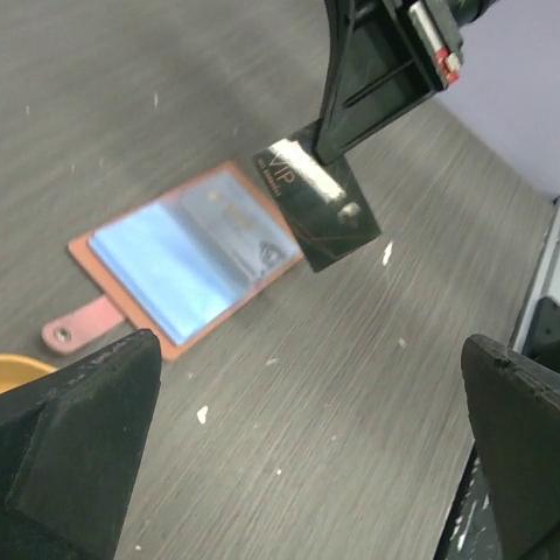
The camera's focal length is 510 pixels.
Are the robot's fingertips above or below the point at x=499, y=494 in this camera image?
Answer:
above
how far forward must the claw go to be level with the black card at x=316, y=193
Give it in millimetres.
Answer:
roughly 163 millimeters
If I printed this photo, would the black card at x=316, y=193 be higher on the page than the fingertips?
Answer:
yes
